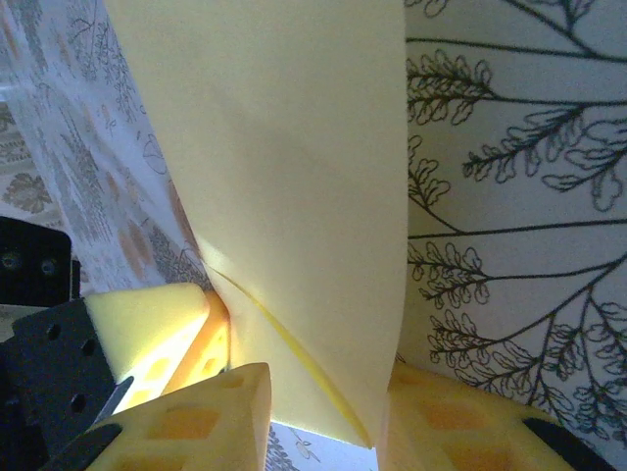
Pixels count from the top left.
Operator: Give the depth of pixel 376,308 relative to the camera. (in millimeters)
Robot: 84
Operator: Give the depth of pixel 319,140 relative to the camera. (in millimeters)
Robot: 77
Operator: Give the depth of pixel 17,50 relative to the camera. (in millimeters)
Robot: 324
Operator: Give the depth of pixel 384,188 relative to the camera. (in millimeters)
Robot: 71
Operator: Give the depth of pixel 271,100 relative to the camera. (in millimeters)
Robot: 81
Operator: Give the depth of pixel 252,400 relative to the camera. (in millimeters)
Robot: 71
